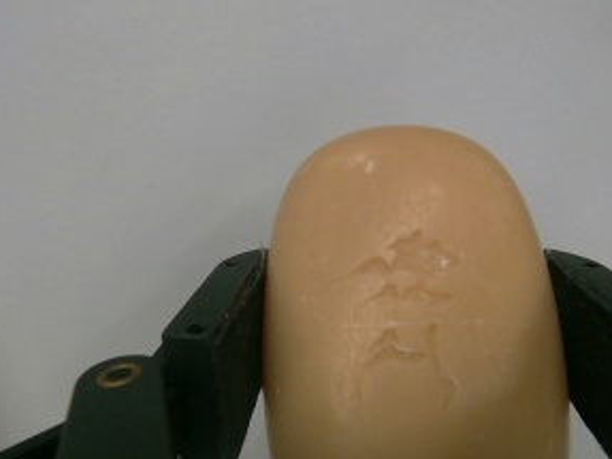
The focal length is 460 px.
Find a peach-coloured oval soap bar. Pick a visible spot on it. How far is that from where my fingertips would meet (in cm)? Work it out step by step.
Where the fingertips would meet: at (395, 287), depth ≈ 11.4 cm
Peach-coloured oval soap bar: at (416, 378), depth ≈ 7.0 cm
Ahead = object depth - fingertip depth = 7.0 - 11.4 = -4.4 cm
Right of the fingertips ≈ 0.0 cm
Down from the fingertips ≈ 1.1 cm
Distance = sqrt(ahead^2 + right^2 + down^2) = sqrt((-4.4)^2 + 0.0^2 + 1.1^2) = 4.5 cm
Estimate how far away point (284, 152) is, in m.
0.20
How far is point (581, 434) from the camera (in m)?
0.14
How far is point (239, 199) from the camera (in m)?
0.19
